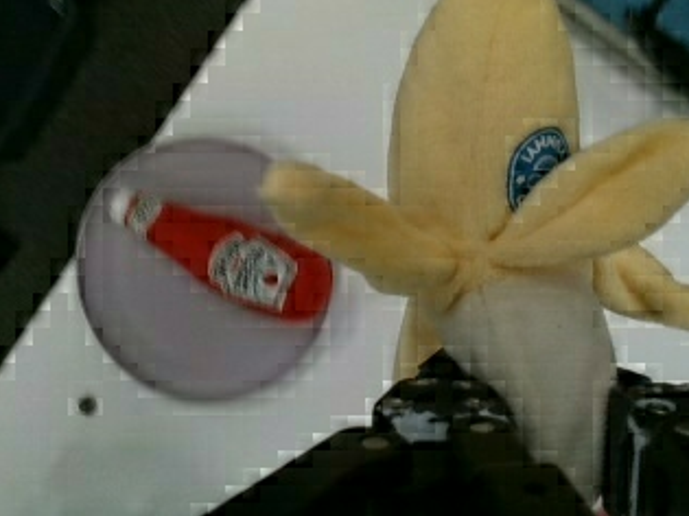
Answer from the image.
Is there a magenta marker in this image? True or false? False.
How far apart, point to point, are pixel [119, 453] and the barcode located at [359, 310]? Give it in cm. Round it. I don't see the barcode anywhere in the frame.
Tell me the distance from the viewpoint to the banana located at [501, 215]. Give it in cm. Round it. About 17 cm from the camera.
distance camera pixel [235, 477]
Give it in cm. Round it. About 63 cm.
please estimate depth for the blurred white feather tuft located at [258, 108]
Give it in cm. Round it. There isn't a blurred white feather tuft in this view.
